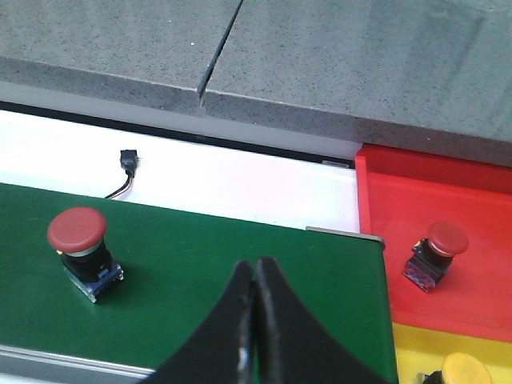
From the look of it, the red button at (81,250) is 27cm from the camera.
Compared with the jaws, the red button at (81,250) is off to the left.
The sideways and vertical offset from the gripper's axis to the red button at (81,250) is 12cm left and 7cm down.
